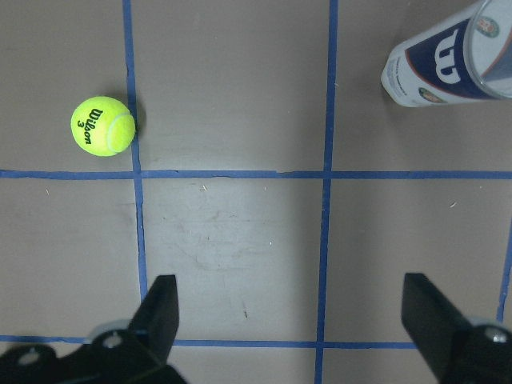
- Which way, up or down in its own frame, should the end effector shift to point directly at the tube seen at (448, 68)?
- Up
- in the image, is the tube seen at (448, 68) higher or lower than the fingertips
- Higher
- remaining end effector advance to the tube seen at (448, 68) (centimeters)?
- About 15.7 cm
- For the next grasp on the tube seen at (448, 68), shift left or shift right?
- Right
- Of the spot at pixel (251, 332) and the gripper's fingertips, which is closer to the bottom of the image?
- The spot at pixel (251, 332)
